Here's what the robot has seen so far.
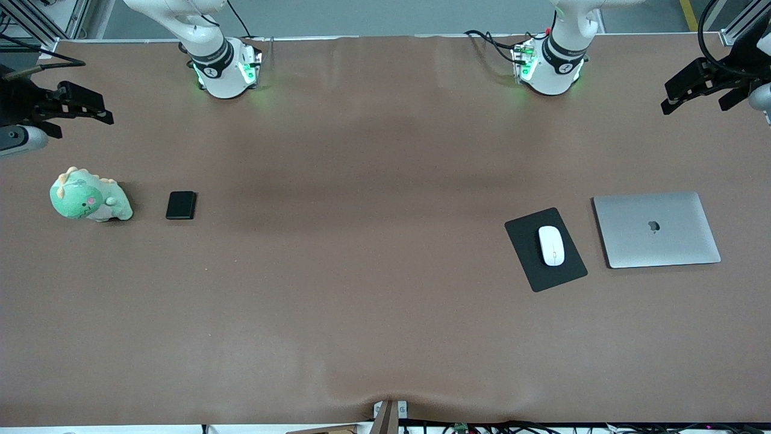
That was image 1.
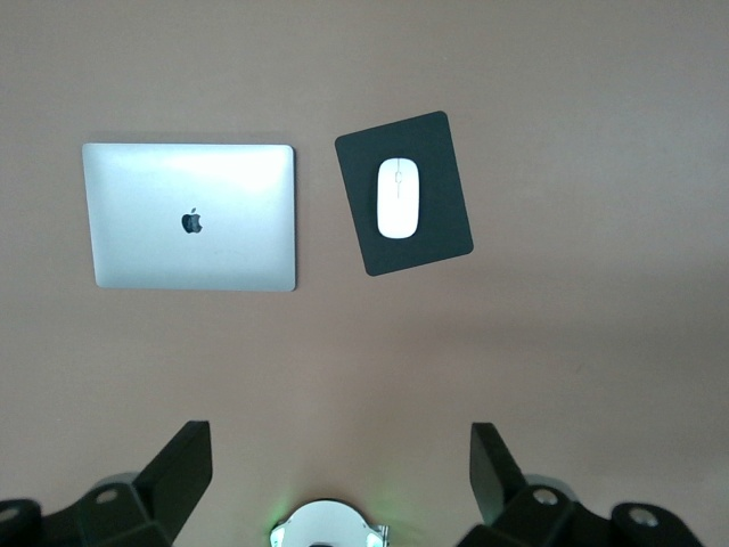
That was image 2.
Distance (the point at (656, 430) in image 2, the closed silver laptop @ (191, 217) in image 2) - 0.801 m
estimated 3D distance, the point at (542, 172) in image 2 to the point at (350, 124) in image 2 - 0.285 m
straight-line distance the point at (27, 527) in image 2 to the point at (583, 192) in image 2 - 0.692 m
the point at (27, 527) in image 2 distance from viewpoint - 0.095 m
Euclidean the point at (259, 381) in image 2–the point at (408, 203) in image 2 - 0.361 m
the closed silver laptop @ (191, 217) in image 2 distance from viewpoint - 0.642 m
